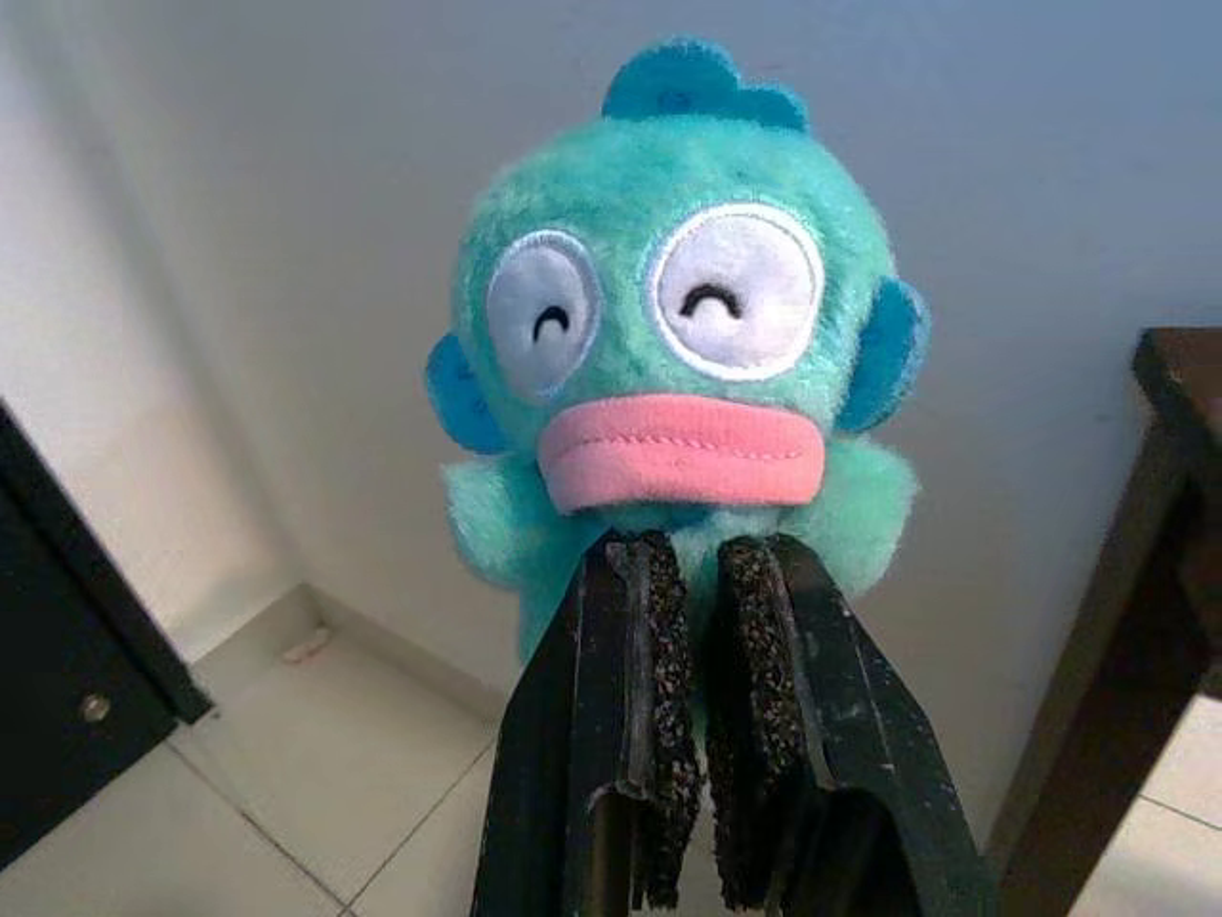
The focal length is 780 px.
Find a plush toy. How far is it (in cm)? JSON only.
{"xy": [690, 325], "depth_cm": 9.7}
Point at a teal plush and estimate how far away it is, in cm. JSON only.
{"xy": [684, 142], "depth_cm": 10.5}
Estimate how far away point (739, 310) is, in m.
0.100
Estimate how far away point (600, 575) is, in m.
0.087
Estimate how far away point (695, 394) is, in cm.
9.7
